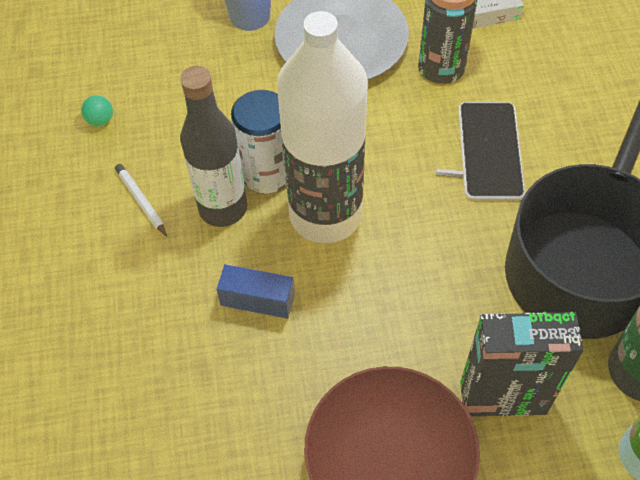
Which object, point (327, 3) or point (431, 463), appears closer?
point (431, 463)

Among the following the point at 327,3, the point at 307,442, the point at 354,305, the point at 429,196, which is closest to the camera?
the point at 307,442

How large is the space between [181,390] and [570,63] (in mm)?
662

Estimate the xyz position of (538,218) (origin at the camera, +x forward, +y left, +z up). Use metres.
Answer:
(1.038, -0.257, 0.025)

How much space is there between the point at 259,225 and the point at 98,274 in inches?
7.68

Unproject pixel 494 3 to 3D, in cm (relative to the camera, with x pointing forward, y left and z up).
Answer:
(119.0, -23.5, 31.9)

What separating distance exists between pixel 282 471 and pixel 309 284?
0.217m

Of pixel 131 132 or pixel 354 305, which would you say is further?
pixel 131 132

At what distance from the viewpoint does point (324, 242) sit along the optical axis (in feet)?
3.390

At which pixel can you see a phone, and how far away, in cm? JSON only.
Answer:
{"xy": [490, 152], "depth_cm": 108.7}

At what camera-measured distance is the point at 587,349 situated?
3.144 ft

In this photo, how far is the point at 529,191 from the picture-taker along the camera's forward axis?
0.952 m

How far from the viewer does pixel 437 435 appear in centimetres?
90.5

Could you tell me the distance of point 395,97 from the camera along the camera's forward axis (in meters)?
1.146

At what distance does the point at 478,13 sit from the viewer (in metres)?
1.182

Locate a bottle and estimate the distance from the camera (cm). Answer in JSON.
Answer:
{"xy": [211, 152], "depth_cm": 92.7}

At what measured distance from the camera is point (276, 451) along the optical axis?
907 mm

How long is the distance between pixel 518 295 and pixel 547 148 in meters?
0.224

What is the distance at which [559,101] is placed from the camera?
3.729ft
